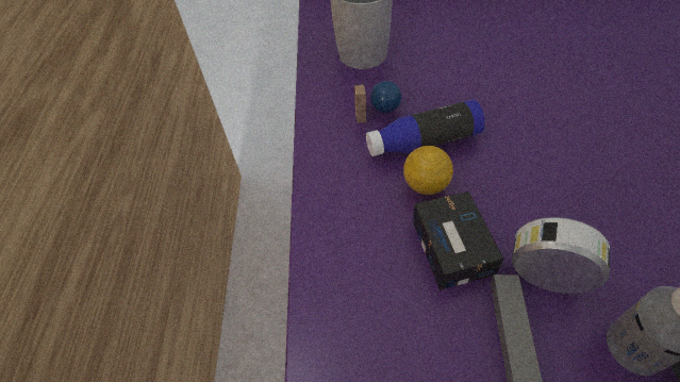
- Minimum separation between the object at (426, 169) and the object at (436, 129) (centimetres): 1.5 centimeters
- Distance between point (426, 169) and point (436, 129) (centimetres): 7.8 centimeters
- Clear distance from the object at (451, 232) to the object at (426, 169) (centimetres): 1.7 centimeters
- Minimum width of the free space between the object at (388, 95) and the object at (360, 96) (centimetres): 1.0 centimeters
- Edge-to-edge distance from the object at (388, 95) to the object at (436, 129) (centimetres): 3.3 centimeters
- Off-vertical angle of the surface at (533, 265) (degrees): 0°
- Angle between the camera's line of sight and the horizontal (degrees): 53°
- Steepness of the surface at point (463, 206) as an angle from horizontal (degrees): 0°
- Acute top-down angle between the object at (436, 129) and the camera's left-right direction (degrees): 17°
